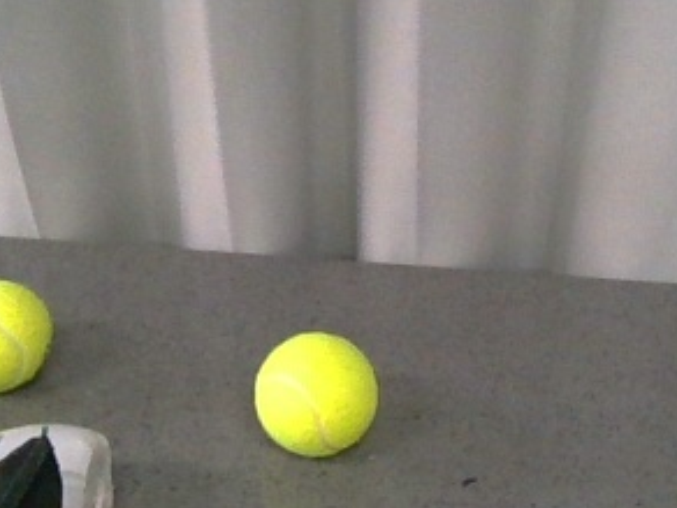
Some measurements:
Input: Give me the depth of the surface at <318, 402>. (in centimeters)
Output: It's about 48.8 centimeters away.
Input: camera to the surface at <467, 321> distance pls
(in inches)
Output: Maybe 25.1 inches.
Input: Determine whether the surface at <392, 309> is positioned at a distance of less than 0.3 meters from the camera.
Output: nope
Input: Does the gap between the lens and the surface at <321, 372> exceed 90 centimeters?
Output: nope
